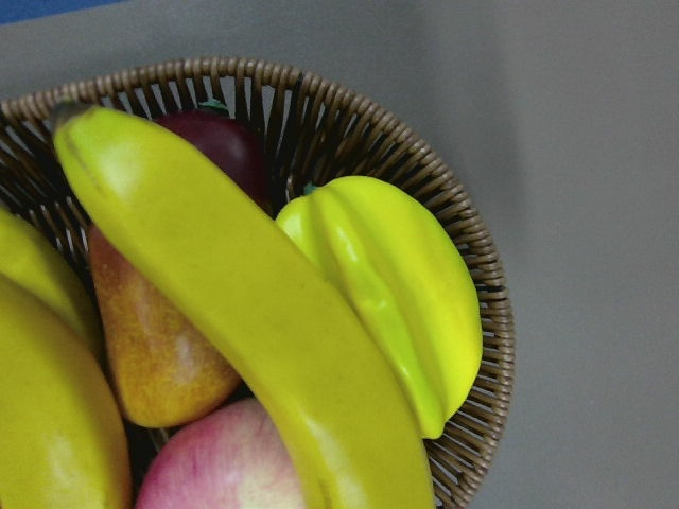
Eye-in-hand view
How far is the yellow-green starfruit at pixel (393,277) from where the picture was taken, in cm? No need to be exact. 16 centimeters
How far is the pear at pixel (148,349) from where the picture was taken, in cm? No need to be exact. 17 centimeters
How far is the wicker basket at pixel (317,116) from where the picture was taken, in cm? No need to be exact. 19 centimeters
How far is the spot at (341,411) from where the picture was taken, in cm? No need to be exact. 14 centimeters
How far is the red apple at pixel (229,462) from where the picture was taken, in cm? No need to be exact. 16 centimeters
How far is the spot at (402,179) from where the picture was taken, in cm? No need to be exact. 20 centimeters
